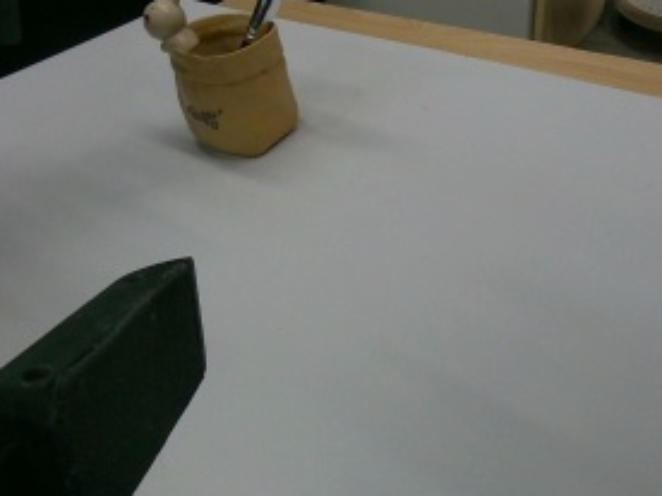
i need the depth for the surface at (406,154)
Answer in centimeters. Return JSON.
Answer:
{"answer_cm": 35.4}
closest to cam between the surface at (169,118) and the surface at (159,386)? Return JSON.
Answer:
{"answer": "surface at (159,386)"}
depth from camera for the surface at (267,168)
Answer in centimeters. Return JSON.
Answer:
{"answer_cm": 36.8}
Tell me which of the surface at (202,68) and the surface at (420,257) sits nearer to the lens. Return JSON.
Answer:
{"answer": "surface at (420,257)"}
